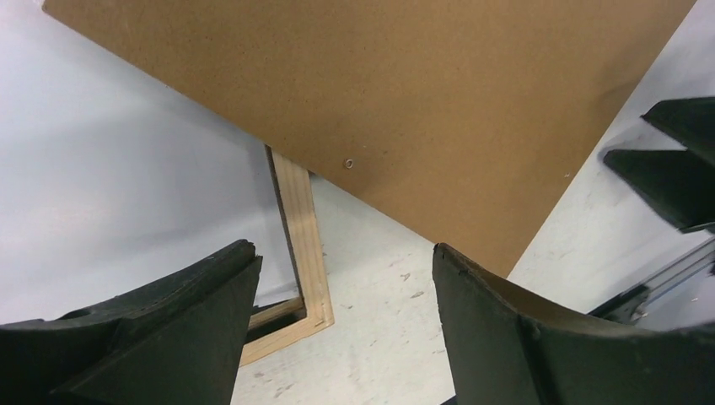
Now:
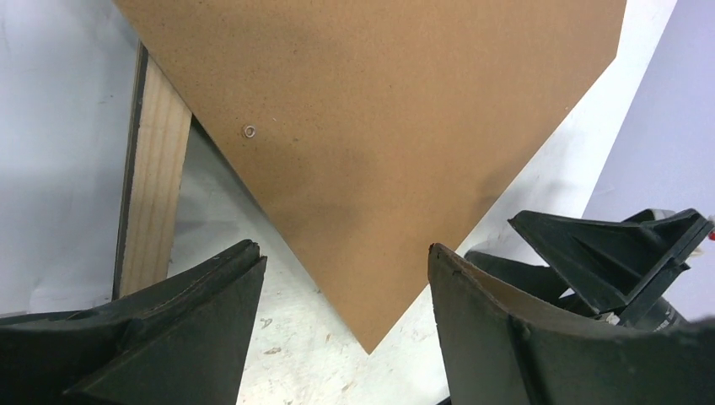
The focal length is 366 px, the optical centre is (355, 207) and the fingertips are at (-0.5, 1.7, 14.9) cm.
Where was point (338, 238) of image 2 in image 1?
[446, 207]
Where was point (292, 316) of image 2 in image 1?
[425, 267]
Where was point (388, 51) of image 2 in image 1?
[448, 43]
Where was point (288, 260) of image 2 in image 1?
[409, 232]
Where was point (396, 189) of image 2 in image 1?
[490, 148]
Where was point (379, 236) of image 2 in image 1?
[485, 192]
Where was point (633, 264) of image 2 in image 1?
out of view
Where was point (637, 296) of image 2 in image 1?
out of view
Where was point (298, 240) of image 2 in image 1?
[411, 219]
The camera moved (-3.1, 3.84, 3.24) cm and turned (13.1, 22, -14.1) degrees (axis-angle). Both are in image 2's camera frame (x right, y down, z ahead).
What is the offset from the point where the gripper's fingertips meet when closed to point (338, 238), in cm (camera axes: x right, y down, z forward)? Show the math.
Match in image 1: (446, 207)
Lens distortion: small
Without the rotation = (446, 207) rotated by (-13.1, -22, 14.1) degrees = (291, 297)
Parallax in y = 297 - 238 = 59 px
Pixels from centre = 297 - 207 = 90 px
Depth = (focal length · move down - pixels from centre · move ahead) / parallax = (366 · 3.84 - 90 · 3.24) / 59 = (1405.44 - 291.6) / 59 = 1113.84 / 59 = 18.9 cm
Right of the camera = (x - centre x) · depth / focal length = (338 - 355) · 18.9 / 366 = -0.9 cm
Down from the camera = (y - centre y) · depth / focal length = (238 - 207) · 18.9 / 366 = 1.6 cm
From the fingertips = (right, down, depth) - fingertips = (-0.9, 1.6, 18.9) - (-0.5, 1.7, 14.9) = (-0.4, -0.1, 4.0) cm
If I closed now, would that point be between the fingertips? no
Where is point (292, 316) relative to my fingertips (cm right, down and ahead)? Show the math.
Match in image 1: (425, 267)
Lens distortion: small
Without the rotation = (425, 267) rotated by (-13.1, -22, 14.1) degrees = (254, 358)
Parallax in y = 358 - 316 = 42 px
Pixels from centre = 358 - 207 = 151 px
Depth = (focal length · move down - pixels from centre · move ahead) / parallax = (366 · 3.84 - 151 · 3.24) / 42 = (1405.44 - 489.24) / 42 = 916.2 / 42 = 21.8 cm
Right of the camera = (x - centre x) · depth / focal length = (292 - 355) · 21.8 / 366 = -3.8 cm
Down from the camera = (y - centre y) · depth / focal length = (316 - 207) · 21.8 / 366 = 6.5 cm
From the fingertips = (right, down, depth) - fingertips = (-3.8, 6.5, 21.8) - (-0.5, 1.7, 14.9) = (-3.3, 4.8, 6.9) cm
If I closed now, would that point be between the fingertips? no
